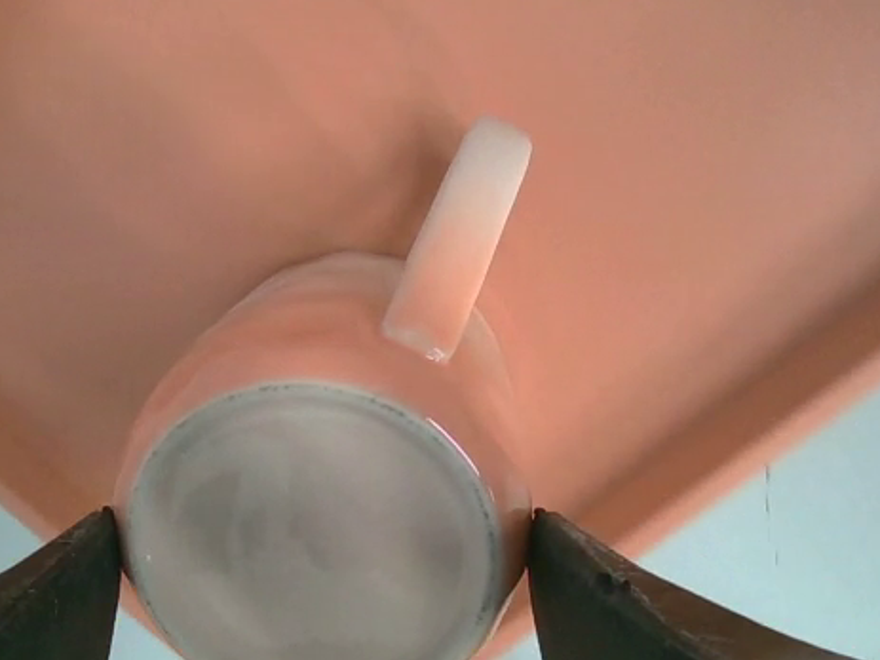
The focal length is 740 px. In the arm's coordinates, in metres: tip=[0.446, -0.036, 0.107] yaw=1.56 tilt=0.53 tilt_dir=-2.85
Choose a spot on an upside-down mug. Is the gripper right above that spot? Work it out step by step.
Upside-down mug: pixel (325, 503)
Where the gripper would land: (326, 525)
Gap right in the picture ≈ 0.004 m
Gap up in the picture ≈ 0.015 m
Picture right, in the arm's axes = (cos(yaw), sin(yaw)) = (cos(1.56), sin(1.56)) = (0.011, 1.000)
Picture up, in the arm's axes = (-sin(yaw), cos(yaw)) = (-1.000, 0.011)
Move = gap right · picture right + gap up · picture up = 0.004 · (0.011, 1.000) + 0.015 · (-1.000, 0.011) = (-0.015, 0.004) m
New position = tip + move = (0.446, -0.036) + (-0.015, 0.004) = (0.431, -0.032) m
Distance to move = √((-0.015)² + 0.004²) = 0.016 m
Lined up (within 0.02 m)? 0.016 < 0.02, so yes
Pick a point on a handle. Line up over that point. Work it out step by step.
Handle: pixel (459, 236)
Where the gripper would land: (326, 525)
Gap right in the picture ≈ 0.023 m
Gap up in the picture ≈ 0.055 m
Picture right, in the arm's axes = (cos(yaw), sin(yaw)) = (cos(1.56), sin(1.56)) = (0.011, 1.000)
Picture up, in the arm's axes = (-sin(yaw), cos(yaw)) = (-1.000, 0.011)
Move = gap right · picture right + gap up · picture up = 0.023 · (0.011, 1.000) + 0.055 · (-1.000, 0.011) = (-0.055, 0.024) m
New position = tip + move = (0.446, -0.036) + (-0.055, 0.024) = (0.391, -0.012) m
Distance to move = √((-0.055)² + 0.024²) = 0.060 m
Lined up to begin with (within 0.02 m)? 0.060 ≥ 0.02, so no
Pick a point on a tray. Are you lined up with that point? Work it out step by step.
Tray: pixel (202, 170)
Where the gripper would land: (326, 525)
Gap right in the picture ≈ -0.048 m
Gap up in the picture ≈ 0.065 m
Picture right, in the arm's axes = (cos(yaw), sin(yaw)) = (cos(1.56), sin(1.56)) = (0.011, 1.000)
Picture up, in the arm's axes = (-sin(yaw), cos(yaw)) = (-1.000, 0.011)
Move = gap right · picture right + gap up · picture up = -0.048 · (0.011, 1.000) + 0.065 · (-1.000, 0.011) = (-0.066, -0.047) m
New position = tip + move = (0.446, -0.036) + (-0.066, -0.047) = (0.380, -0.083) m
Distance to move = √((-0.066)² + (-0.047)²) = 0.081 m
Lined up (within 0.02 m)? 0.081 ≥ 0.02, so no
